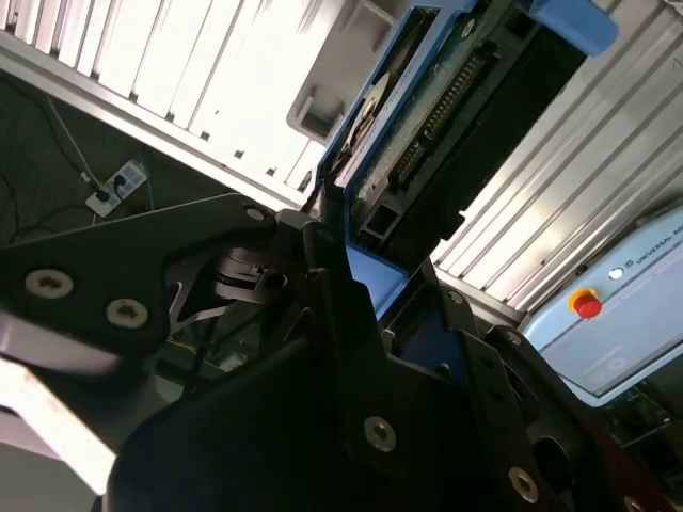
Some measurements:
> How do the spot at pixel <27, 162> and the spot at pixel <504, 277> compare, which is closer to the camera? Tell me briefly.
Should be the spot at pixel <504, 277>.
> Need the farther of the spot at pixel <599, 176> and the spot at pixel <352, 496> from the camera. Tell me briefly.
The spot at pixel <599, 176>.
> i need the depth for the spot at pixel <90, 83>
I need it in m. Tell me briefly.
Somewhere near 0.426 m.
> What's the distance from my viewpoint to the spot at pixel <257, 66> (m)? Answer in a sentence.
It's roughly 0.421 m from the lens.
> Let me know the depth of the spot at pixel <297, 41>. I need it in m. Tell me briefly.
Around 0.409 m.
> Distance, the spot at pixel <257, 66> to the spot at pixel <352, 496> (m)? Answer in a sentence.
I get 0.430 m.
